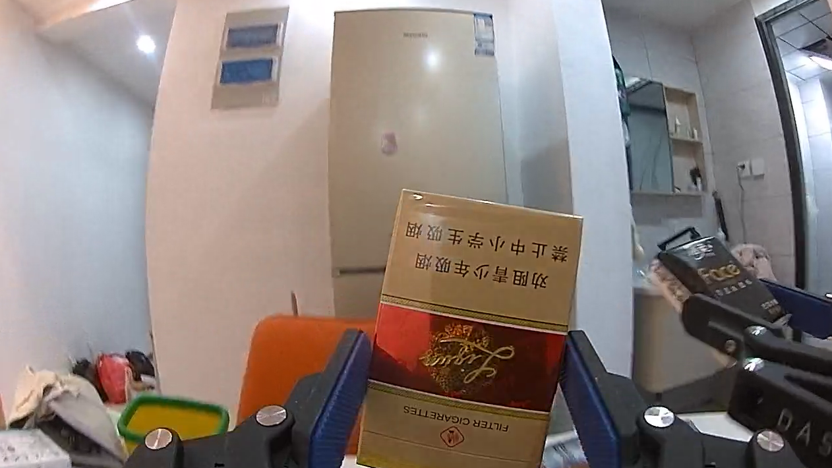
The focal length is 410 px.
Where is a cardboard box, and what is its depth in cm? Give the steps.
Location: (478, 287)
Endpoints: (376, 328), (561, 359)
Apparent span = √((561 - 376)² + (359 - 328)²) = 188 px
Physical span ≈ 5.4 cm
Distance from the camera = focal length · physical span / apparent span = 410 · 5.4 / 188 = 11.8 cm
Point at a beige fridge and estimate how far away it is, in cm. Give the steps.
Location: (416, 118)
Endpoints: (329, 165), (503, 158)
Apparent span = √((503 - 329)² + (165 - 158)²) = 174 px
Physical span ≈ 50.8 cm
Distance from the camera = focal length · physical span / apparent span = 410 · 50.8 / 174 = 119.7 cm
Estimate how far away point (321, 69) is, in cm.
157.4
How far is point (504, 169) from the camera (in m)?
1.20
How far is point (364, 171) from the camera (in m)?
1.10
